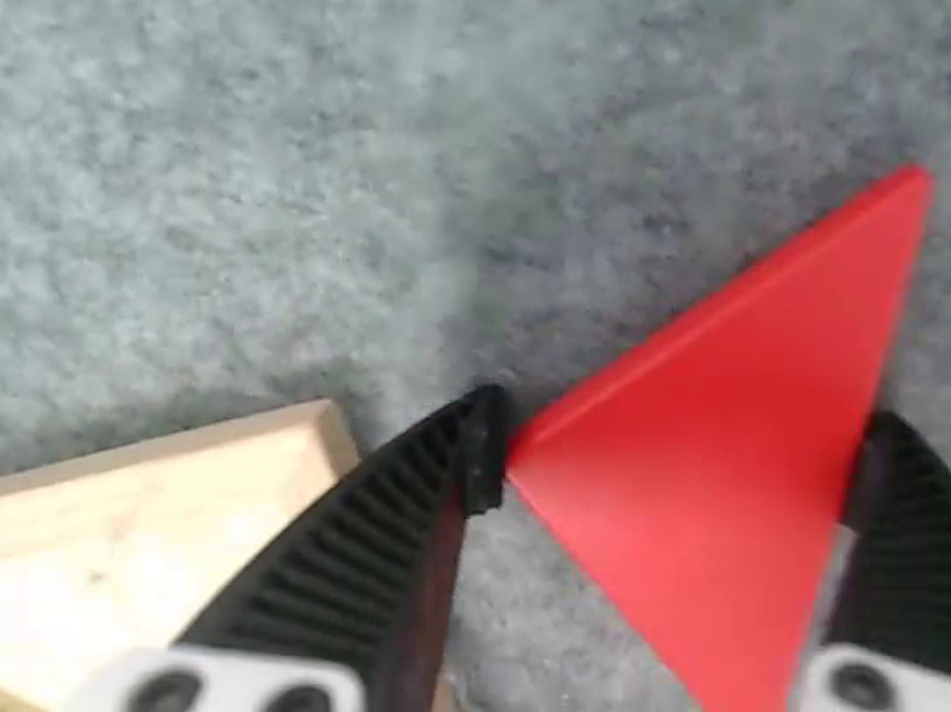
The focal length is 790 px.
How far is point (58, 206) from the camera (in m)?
0.124
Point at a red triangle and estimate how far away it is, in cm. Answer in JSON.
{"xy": [688, 470], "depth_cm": 11.9}
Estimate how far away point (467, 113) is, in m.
0.110
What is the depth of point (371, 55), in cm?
10.9
